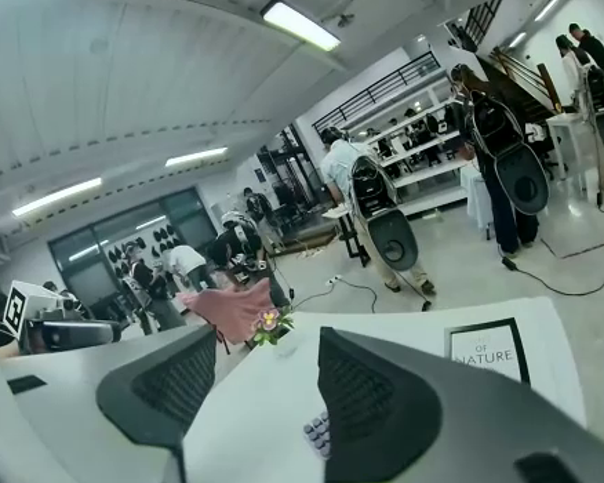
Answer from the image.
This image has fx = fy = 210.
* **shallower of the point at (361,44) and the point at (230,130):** The point at (361,44)
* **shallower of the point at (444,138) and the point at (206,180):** The point at (444,138)
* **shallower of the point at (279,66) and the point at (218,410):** The point at (218,410)
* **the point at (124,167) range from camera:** 2.46 meters
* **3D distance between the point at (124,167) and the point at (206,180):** 2.25 meters
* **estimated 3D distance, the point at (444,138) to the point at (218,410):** 3.43 meters
